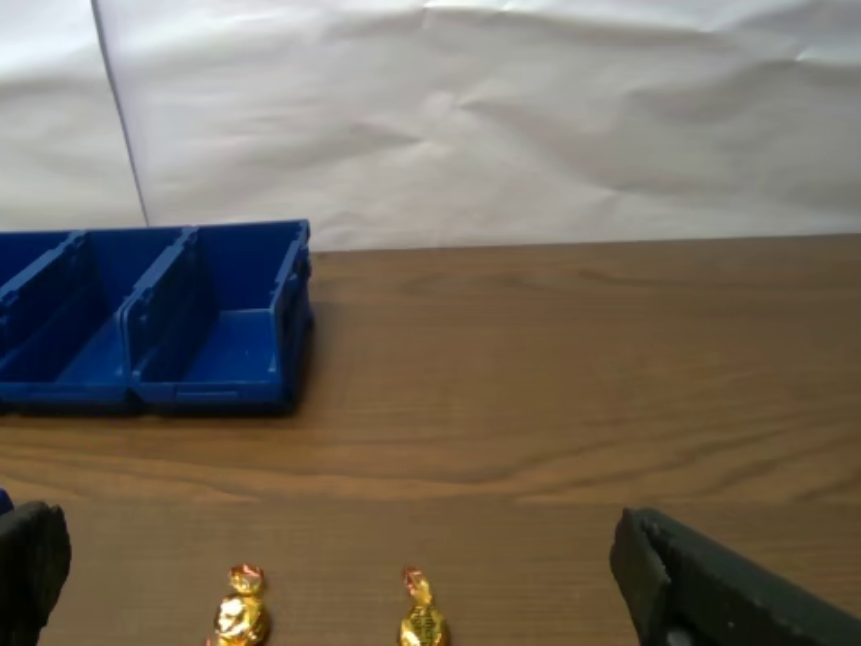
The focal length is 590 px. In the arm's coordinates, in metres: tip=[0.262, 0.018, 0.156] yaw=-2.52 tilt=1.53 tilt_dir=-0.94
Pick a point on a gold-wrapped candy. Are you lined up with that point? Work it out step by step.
Gold-wrapped candy: pixel (239, 618)
Spot straight below the gripper: below the image
Offset right in the image: about -0.060 m
Offset up in the image: about 0.078 m
Image right, in the arm's axes = (cos(yaw), sin(yaw)) = (cos(-2.52), sin(-2.52)) = (-0.813, -0.582)
Image up, in the arm's axes = (-sin(yaw), cos(yaw)) = (0.582, -0.813)
Move = offset right * image right + offset up * image up = -0.060 * (-0.813, -0.582) + 0.078 * (0.582, -0.813) = (0.094, -0.028) m
New position = tip + move = (0.262, 0.018) + (0.094, -0.028) = (0.356, -0.010) m
Length of the move = sqrt(0.094^2 + (-0.028)^2) = 0.098 m
Lined up (within 0.02 m)? 0.098 >= 0.02, so no
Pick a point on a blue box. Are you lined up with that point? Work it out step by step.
Blue box: pixel (81, 338)
Spot straight below the gripper: below the image
Offset right in the image: about -0.228 m
Offset up in the image: about 0.317 m
Image right, in the arm's axes = (cos(yaw), sin(yaw)) = (cos(-2.52), sin(-2.52)) = (-0.813, -0.582)
Image up, in the arm's axes = (-sin(yaw), cos(yaw)) = (0.582, -0.813)
Move = offset right * image right + offset up * image up = -0.228 * (-0.813, -0.582) + 0.317 * (0.582, -0.813) = (0.370, -0.125) m
New position = tip + move = (0.262, 0.018) + (0.370, -0.125) = (0.632, -0.107) m
Length of the move = sqrt(0.370^2 + (-0.125)^2) = 0.391 m
Lined up (within 0.02 m)? 0.391 >= 0.02, so no
